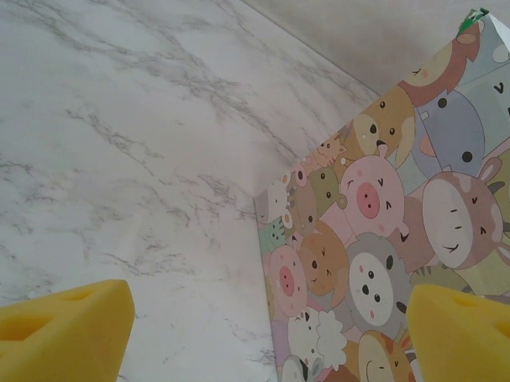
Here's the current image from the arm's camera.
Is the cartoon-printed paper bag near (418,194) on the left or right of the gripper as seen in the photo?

right

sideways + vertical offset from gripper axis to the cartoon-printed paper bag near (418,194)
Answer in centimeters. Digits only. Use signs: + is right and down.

(9.2, 2.6)

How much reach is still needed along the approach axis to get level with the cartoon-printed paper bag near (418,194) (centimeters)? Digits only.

11.4

